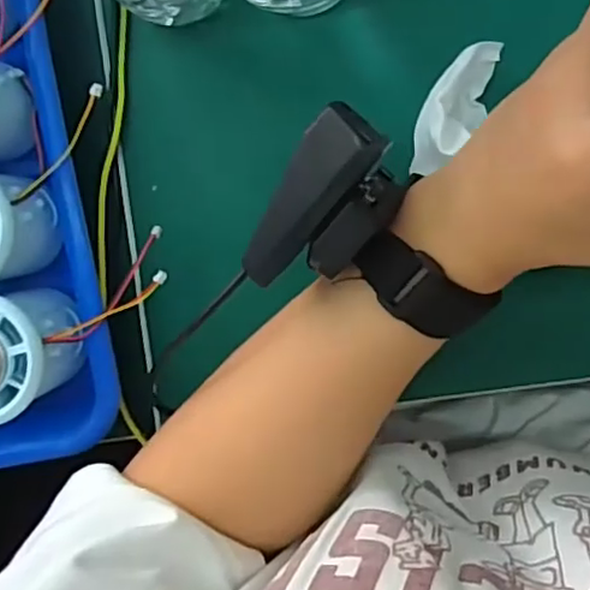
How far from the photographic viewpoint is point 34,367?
0.319 meters

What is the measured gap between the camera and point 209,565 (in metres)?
0.291

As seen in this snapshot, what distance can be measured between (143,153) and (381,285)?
0.530ft

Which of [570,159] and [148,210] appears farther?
[148,210]

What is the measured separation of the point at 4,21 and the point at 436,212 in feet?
0.727

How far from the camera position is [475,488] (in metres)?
0.351

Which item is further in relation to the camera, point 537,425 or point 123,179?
point 537,425

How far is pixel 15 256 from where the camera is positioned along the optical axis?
324mm

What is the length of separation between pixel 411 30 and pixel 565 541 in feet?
0.788

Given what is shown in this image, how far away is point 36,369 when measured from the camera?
0.319 metres

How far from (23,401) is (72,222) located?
82 millimetres

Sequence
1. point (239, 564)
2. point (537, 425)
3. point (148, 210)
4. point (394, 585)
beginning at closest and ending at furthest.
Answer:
point (394, 585), point (239, 564), point (148, 210), point (537, 425)

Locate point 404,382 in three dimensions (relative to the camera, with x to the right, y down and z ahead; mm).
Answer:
(48, 37, 305)

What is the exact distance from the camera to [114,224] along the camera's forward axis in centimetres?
36.3

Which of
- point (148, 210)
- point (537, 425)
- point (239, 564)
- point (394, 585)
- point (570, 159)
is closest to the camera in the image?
point (570, 159)

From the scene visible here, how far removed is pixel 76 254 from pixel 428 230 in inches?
6.97

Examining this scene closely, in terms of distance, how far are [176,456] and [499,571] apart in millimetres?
135

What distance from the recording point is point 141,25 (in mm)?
347

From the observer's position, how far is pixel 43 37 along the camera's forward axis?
0.331 meters

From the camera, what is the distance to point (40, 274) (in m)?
0.353

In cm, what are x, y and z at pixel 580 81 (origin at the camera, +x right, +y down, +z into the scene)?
(7.7, -5.8, 17.6)

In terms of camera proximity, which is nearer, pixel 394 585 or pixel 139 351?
pixel 394 585

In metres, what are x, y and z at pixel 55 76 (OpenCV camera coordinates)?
(-0.113, -0.105, 0.334)
